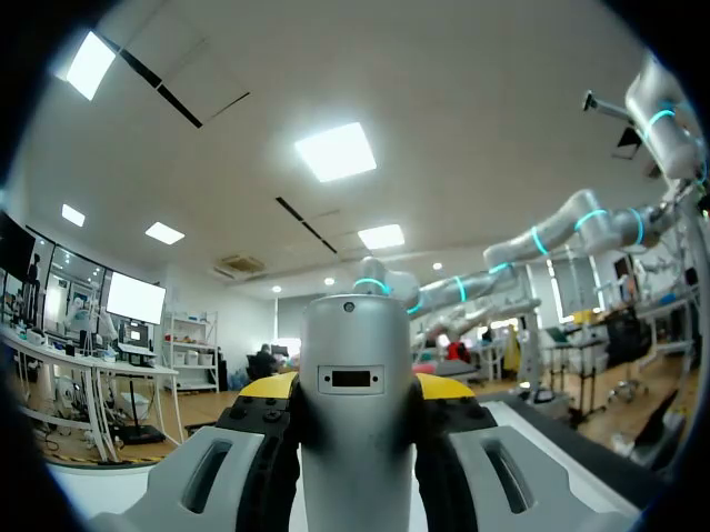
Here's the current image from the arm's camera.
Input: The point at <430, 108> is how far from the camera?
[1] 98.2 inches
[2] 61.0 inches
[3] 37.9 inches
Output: [2]
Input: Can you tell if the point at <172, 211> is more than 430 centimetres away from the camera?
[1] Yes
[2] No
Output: [2]
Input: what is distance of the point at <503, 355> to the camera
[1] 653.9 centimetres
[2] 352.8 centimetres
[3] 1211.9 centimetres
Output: [2]
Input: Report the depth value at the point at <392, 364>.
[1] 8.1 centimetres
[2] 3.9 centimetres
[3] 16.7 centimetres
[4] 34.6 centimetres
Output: [1]
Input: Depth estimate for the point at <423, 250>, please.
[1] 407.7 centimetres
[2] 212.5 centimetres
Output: [1]
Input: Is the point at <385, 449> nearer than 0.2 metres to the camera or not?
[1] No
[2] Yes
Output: [2]
